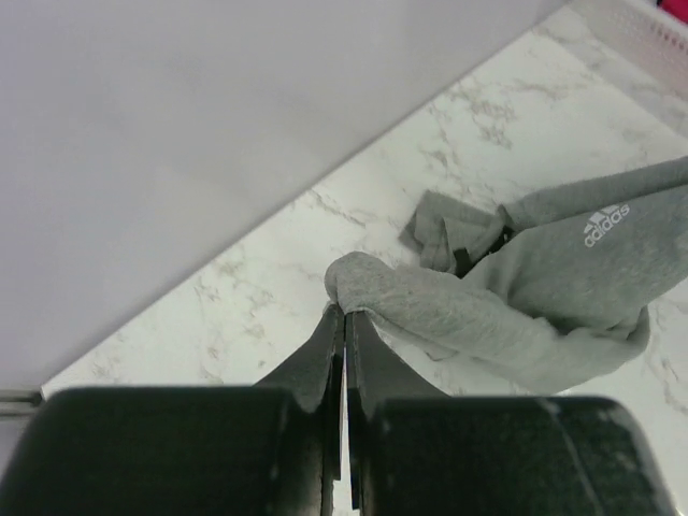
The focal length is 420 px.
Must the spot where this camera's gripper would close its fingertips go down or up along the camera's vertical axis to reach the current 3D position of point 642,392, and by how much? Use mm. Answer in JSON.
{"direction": "down", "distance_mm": 127}

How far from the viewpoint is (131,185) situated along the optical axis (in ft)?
1.439

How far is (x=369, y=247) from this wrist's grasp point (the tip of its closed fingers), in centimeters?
42.5

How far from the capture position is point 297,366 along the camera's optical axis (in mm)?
89

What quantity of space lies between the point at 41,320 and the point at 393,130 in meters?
0.532

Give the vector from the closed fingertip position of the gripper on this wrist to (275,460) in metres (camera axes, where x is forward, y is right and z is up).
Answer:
(-0.115, -0.004, 0.002)

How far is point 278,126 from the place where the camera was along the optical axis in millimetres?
498

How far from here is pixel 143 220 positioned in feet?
1.598

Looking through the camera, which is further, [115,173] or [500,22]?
[500,22]

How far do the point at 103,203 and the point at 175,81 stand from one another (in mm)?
154

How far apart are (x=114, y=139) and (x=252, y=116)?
0.142 meters

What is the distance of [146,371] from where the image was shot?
57.5 centimetres

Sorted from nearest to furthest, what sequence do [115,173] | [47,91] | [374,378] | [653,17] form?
[374,378] < [47,91] < [115,173] < [653,17]

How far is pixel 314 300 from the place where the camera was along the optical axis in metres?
0.562

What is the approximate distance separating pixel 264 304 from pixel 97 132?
0.946 feet

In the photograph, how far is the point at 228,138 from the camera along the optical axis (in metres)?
0.467

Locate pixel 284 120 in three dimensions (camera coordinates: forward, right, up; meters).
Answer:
(0.495, -0.077, 0.163)

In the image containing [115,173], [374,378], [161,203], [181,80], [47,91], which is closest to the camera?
[374,378]

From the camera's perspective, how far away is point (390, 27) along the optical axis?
479 millimetres

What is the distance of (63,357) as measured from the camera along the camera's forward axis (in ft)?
1.947

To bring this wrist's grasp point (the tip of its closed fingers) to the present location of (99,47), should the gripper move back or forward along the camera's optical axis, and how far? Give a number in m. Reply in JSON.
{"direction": "forward", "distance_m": 0.175}

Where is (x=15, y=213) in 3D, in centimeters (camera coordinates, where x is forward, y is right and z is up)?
(38.7, -31.1, 4.3)

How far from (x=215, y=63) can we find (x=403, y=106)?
0.300 m

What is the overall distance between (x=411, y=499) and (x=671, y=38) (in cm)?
75.5

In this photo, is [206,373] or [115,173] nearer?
[115,173]

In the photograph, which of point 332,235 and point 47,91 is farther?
point 332,235

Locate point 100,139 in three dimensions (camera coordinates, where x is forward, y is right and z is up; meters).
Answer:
(0.381, -0.228, 0.110)
